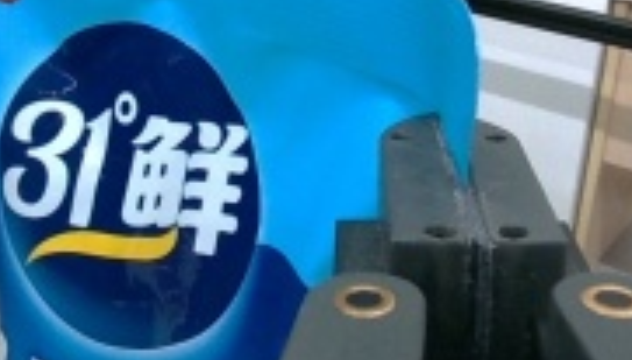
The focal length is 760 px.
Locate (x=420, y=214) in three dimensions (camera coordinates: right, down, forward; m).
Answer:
(0.012, 0.004, 0.084)

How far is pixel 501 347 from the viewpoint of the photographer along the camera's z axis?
0.080 meters

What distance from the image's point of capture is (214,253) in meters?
0.172

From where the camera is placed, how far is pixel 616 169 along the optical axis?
166.6cm

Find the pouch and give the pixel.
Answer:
(141, 183)

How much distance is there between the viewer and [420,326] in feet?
0.221

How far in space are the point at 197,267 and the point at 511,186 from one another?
97mm

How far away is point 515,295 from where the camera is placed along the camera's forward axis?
0.078m

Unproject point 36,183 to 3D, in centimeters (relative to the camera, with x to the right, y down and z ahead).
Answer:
(-6.7, 0.1, 18.9)

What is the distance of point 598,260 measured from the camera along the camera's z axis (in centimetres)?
179.2

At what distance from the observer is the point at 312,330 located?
6.8cm

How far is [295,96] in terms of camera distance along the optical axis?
0.147m
